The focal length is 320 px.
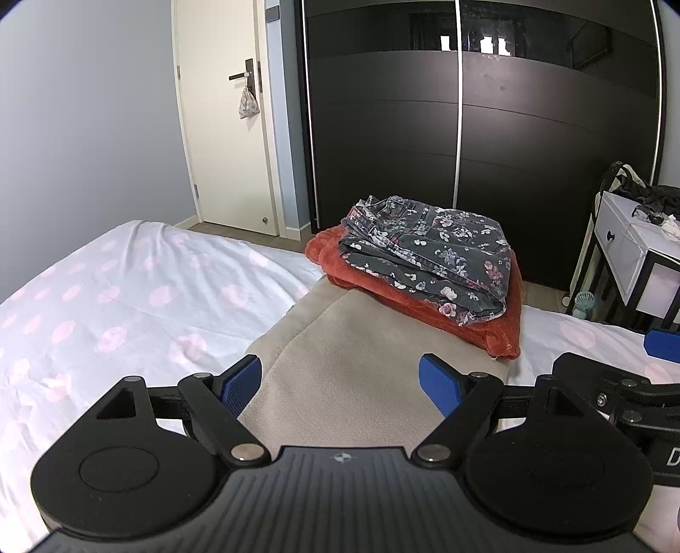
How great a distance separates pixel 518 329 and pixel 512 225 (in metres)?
1.116

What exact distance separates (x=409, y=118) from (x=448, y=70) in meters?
0.299

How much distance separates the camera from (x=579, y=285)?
0.942m

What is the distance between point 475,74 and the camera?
1.015 m

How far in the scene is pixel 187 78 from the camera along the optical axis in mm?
1651

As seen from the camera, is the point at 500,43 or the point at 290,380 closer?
the point at 290,380

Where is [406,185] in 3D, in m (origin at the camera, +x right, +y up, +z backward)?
(0.311, 0.459, -1.468)

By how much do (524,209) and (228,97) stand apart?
1.751m

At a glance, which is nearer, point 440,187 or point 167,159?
point 440,187

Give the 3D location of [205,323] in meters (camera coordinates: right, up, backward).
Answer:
(-0.242, -0.077, -0.515)

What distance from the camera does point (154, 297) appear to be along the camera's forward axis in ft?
1.937

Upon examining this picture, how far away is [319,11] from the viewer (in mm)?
1167

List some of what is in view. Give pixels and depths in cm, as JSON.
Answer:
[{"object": "towel", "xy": [502, 336], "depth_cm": 34.1}, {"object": "bed", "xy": [128, 298], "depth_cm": 59.4}, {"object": "blanket", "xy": [349, 374], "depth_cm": 32.9}]

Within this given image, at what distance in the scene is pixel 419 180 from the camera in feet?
4.648

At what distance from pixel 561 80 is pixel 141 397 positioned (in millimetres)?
1446

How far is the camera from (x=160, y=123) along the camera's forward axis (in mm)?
1735

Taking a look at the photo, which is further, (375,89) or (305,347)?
(375,89)

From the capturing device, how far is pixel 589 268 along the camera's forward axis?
0.882 meters
